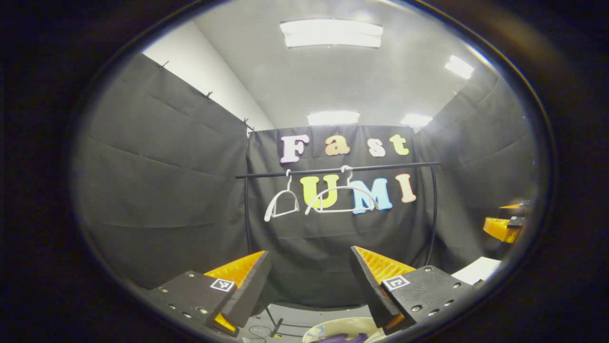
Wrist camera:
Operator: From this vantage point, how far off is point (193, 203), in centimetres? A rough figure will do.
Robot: 80 cm
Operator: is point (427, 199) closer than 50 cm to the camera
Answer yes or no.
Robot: no
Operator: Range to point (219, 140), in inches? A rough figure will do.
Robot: 44 in
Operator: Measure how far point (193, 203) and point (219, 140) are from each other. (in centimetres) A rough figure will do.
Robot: 63 cm
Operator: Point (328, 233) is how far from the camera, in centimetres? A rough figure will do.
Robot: 105 cm
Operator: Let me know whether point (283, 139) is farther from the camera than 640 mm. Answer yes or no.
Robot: yes
